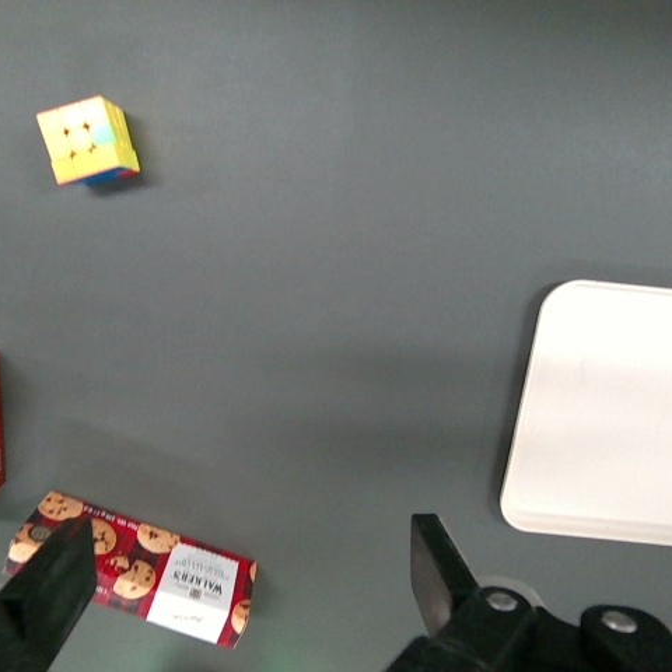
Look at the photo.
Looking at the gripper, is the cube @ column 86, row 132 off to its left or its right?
left
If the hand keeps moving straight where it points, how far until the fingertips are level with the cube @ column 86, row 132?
32.4 cm
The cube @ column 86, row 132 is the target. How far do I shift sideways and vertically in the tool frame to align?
left 15.5 cm / up 17.8 cm
